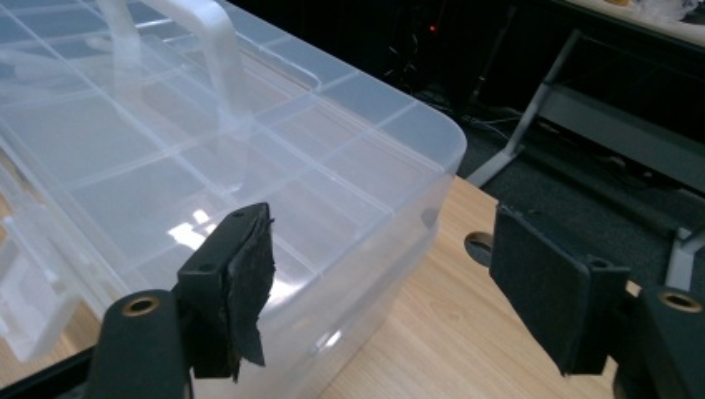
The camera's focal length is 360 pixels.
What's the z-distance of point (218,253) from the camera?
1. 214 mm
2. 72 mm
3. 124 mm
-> 2
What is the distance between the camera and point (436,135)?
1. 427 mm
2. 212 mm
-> 2
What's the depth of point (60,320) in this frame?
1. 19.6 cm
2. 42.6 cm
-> 1
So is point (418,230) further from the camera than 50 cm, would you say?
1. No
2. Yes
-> 1
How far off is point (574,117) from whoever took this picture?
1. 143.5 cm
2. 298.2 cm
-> 1
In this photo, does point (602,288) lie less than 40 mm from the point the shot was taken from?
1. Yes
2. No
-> 2
